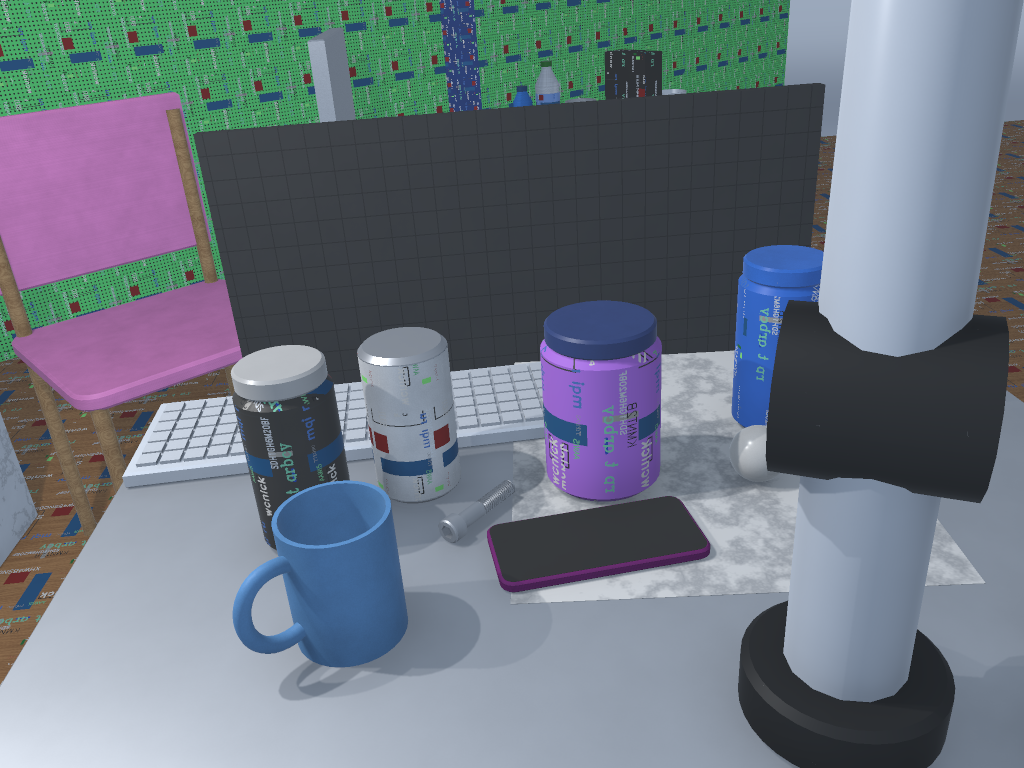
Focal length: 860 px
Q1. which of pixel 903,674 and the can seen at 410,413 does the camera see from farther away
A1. The can seen at 410,413.

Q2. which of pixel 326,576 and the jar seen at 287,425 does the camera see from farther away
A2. The jar seen at 287,425.

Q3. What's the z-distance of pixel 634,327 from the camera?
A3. 60.1 centimeters.

